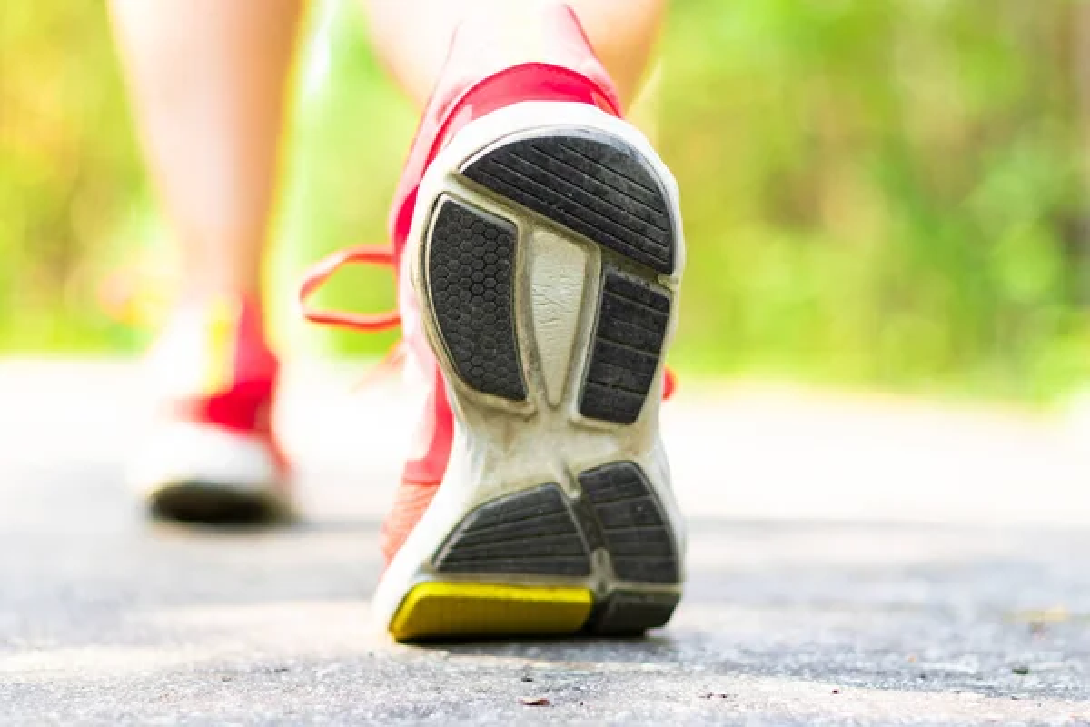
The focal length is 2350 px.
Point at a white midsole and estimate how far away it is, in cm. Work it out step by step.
Pixel: (547, 415)
Edges: (507, 582), (551, 102)
Apparent span = √((551 - 507)² + (582 - 102)²) = 482 px
Real span ≈ 16.8 cm
Depth = focal length · real span / apparent span = 2350 · 16.8 / 482 = 81.9 cm
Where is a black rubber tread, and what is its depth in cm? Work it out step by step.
Pixel: (587, 191)
Edges: (489, 151), (673, 229)
Apparent span = √((673 - 489)² + (229 - 151)²) = 200 px
Real span ≈ 6.7 cm
Depth = focal length · real span / apparent span = 2350 · 6.7 / 200 = 78.7 cm
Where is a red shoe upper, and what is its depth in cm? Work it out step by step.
Pixel: (218, 369)
Edges: (184, 306), (282, 468)
Apparent span = √((282 - 184)² + (468 - 306)²) = 189 px
Real span ≈ 9.7 cm
Depth = focal length · real span / apparent span = 2350 · 9.7 / 189 = 120.6 cm
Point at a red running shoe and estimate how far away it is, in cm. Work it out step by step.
Pixel: (213, 420)
Edges: (213, 300), (213, 522)
Apparent span = 522 - 300 = 222 px
Real span ≈ 11.3 cm
Depth = focal length · real span / apparent span = 2350 · 11.3 / 222 = 119.6 cm
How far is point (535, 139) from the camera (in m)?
0.784
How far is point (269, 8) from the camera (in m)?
1.223
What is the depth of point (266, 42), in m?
1.233
